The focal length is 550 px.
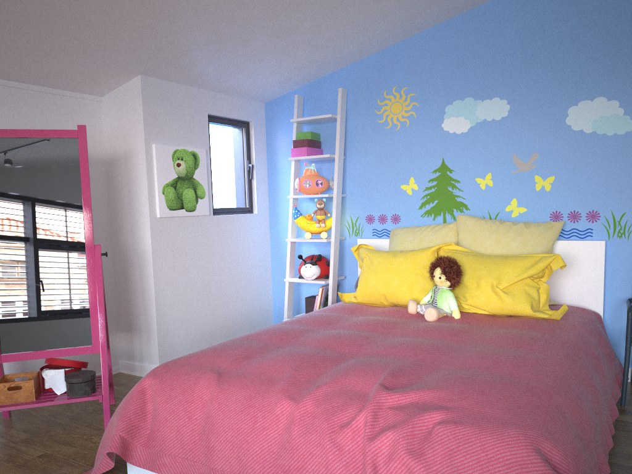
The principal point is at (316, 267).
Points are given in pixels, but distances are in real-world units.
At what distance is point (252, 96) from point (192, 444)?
280cm

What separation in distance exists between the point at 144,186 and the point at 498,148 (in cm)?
217

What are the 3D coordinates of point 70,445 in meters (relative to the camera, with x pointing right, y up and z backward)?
(-1.12, -0.81, -2.49)

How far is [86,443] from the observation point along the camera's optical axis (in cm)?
251

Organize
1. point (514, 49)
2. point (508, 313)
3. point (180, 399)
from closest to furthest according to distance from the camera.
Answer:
point (180, 399)
point (508, 313)
point (514, 49)

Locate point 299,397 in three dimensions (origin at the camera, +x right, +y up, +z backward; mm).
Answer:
(-56, -433, -1818)

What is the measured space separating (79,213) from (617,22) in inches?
118

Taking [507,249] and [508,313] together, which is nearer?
[508,313]

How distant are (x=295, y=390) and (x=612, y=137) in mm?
2368

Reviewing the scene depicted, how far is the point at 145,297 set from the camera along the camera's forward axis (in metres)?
3.40

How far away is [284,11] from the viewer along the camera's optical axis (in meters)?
2.84

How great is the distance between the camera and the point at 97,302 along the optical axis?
2.73 meters

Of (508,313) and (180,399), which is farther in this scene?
(508,313)

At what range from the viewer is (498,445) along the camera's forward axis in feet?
4.77

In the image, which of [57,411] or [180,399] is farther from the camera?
[57,411]

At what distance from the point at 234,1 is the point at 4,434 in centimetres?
237

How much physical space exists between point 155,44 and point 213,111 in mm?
876

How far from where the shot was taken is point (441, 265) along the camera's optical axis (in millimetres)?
2758

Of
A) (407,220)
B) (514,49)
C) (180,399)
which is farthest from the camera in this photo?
(407,220)

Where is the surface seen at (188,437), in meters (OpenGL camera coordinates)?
(-0.45, -0.60, -1.92)

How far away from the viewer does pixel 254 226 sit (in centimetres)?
417

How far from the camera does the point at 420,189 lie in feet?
12.0

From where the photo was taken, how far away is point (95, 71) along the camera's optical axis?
3.03m
